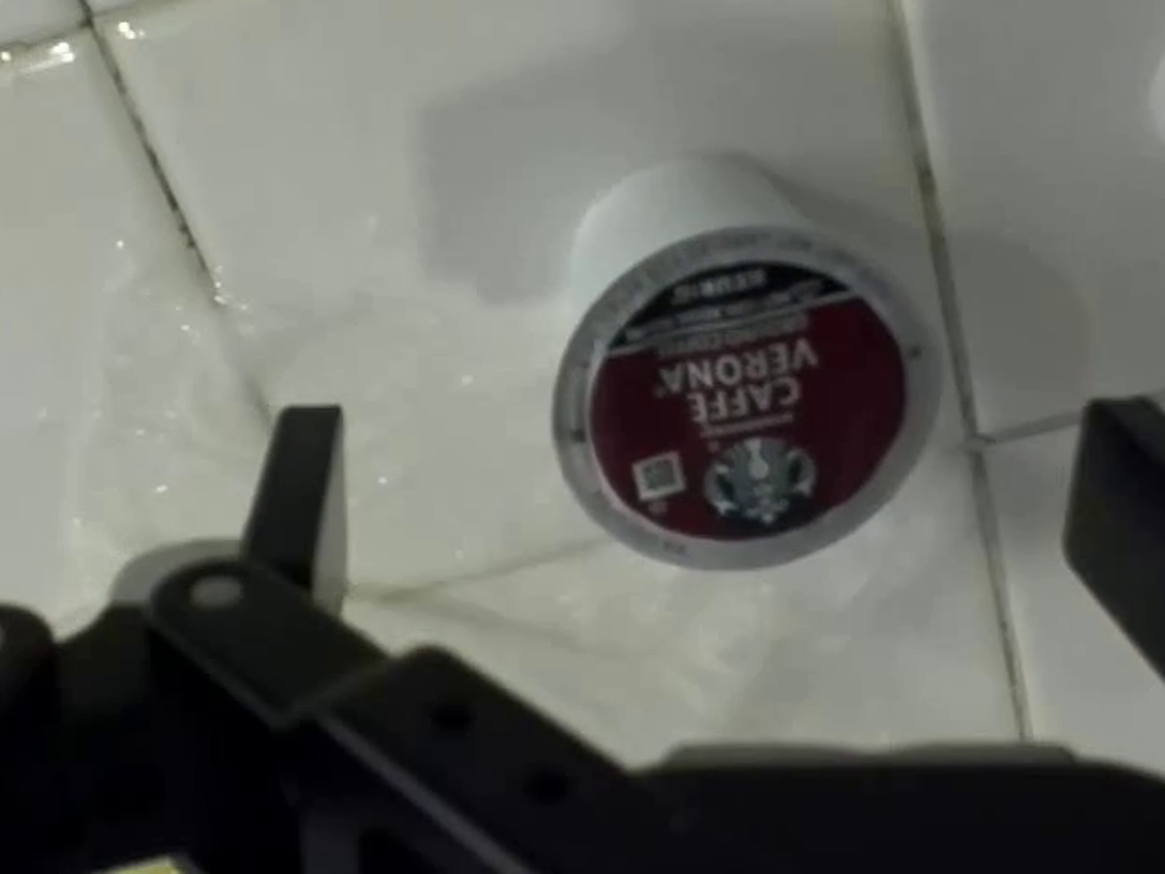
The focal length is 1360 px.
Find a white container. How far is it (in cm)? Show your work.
Position in the image: (748, 381)
Endpoints: (597, 519), (835, 241)
Size in the image = sqrt((835 - 597)^2 + (519 - 241)^2) = 366 px
Actual size ≈ 4.8 cm
Depth = focal length * actual size / size in the image = 1360 * 4.8 / 366 = 17.8 cm
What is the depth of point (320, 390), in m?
0.223
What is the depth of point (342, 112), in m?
0.202
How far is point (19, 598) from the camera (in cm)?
24.1
